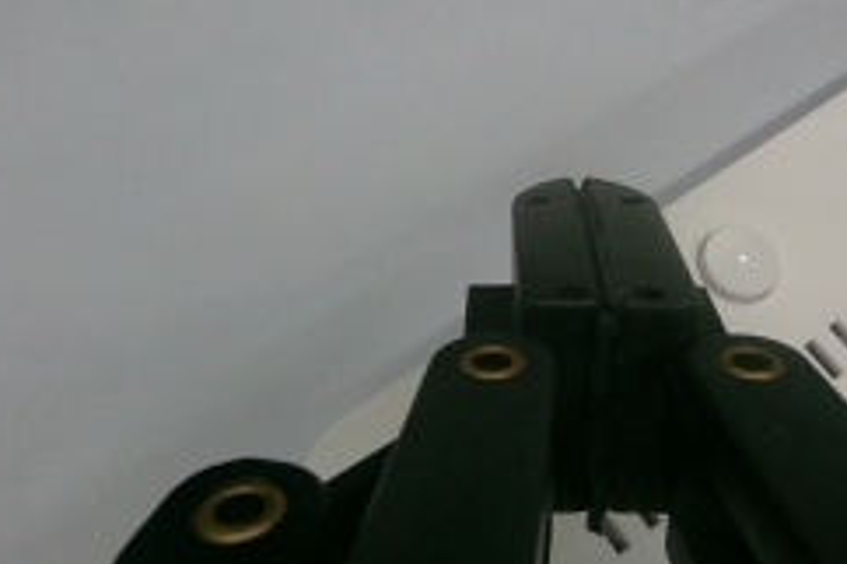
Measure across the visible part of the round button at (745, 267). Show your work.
True size ≈ 1.4 cm
Edge pixels: (702, 246), (774, 282)
Size in pixels = √((774 − 702)² + (282 − 246)²) = 80 px
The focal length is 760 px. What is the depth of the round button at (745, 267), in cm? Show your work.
Distance from the camera = focal length × true size / size in pixels = 760 × 1.4 / 80 = 13.3 cm
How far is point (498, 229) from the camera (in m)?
0.173
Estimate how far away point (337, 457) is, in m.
0.115
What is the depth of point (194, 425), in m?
0.150
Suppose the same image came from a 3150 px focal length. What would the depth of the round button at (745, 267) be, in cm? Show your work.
Distance from the camera = focal length × true size / size in pixels = 3150 × 1.4 / 80 = 55.1 cm
